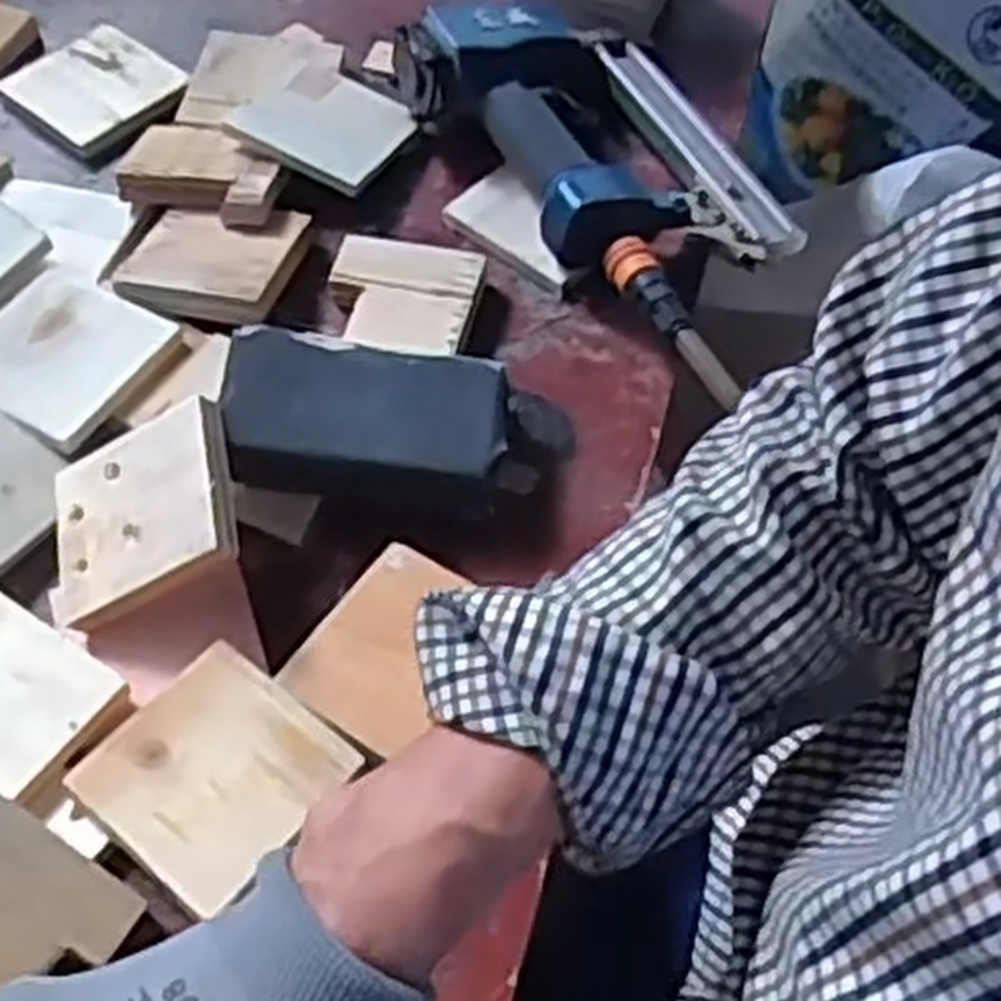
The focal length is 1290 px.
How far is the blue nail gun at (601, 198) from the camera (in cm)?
74.3
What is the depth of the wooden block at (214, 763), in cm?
53.7
